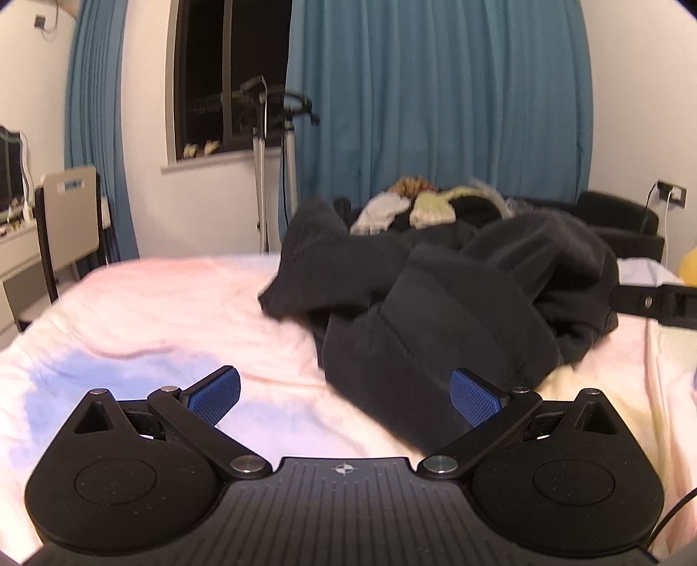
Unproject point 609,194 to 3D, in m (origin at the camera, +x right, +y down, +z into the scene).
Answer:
(1.394, -0.507, 1.240)

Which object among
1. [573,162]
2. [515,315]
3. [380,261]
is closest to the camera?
[515,315]

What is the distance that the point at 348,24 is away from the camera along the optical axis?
1.160m

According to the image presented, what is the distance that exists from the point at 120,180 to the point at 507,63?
2.182m

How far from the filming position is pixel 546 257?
325mm

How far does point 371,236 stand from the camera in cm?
42.0

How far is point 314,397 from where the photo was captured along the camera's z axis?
30.9 centimetres

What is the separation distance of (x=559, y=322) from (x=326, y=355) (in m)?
0.297

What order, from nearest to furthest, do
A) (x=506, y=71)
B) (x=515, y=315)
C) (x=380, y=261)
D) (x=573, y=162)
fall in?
1. (x=515, y=315)
2. (x=380, y=261)
3. (x=506, y=71)
4. (x=573, y=162)

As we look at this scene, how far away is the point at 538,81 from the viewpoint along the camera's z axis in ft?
4.078

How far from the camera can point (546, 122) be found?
4.432 feet

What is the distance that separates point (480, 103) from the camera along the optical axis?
1.334 meters

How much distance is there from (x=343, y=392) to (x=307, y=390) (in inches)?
1.60

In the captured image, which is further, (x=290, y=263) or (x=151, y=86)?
(x=151, y=86)

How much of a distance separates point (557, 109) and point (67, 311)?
2.147 m

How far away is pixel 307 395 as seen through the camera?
311 millimetres

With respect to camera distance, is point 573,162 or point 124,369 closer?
point 124,369

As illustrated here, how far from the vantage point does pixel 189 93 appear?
1427mm

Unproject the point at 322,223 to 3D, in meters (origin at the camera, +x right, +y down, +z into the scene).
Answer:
(-0.031, -0.092, 0.437)

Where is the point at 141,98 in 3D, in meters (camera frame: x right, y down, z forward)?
(-1.119, -1.060, 1.304)

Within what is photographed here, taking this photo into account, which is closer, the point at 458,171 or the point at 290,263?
the point at 290,263

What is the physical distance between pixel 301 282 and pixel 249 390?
0.143 meters

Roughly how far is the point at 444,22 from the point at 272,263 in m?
1.525
